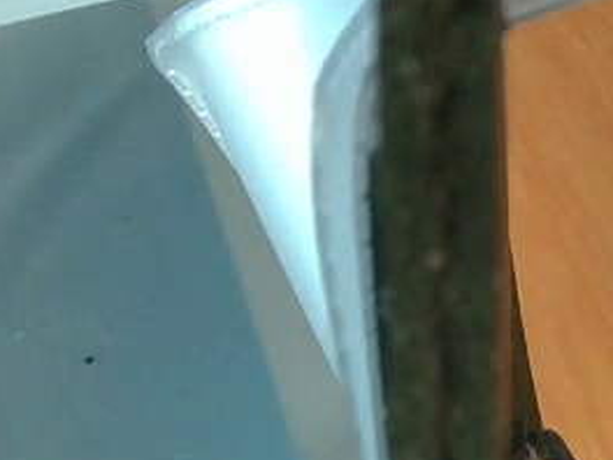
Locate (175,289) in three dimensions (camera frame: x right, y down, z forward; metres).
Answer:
(-0.014, 0.006, 0.104)

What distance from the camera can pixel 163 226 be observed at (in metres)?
0.100

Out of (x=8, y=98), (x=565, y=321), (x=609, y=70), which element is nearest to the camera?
(x=8, y=98)

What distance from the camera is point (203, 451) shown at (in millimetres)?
116

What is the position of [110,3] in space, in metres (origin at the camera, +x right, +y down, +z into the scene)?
(-0.018, -0.021, 0.088)

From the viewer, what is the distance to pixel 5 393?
10.8 cm

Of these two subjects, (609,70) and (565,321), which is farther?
(609,70)

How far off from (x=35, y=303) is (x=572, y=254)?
461 millimetres

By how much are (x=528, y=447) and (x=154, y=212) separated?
0.147 feet

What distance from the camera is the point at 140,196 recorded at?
98 mm

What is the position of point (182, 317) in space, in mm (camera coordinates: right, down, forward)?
(-13, 9, 106)

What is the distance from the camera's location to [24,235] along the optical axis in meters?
0.098

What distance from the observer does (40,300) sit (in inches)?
4.04

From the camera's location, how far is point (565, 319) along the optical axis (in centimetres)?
50.4

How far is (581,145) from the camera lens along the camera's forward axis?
0.569 meters

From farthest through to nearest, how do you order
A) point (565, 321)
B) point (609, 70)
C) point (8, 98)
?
point (609, 70)
point (565, 321)
point (8, 98)

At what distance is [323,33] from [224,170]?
2.2 centimetres

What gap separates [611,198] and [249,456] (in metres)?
0.466

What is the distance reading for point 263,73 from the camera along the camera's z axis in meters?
0.084

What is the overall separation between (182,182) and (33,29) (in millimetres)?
21

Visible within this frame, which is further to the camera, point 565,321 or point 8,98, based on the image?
point 565,321
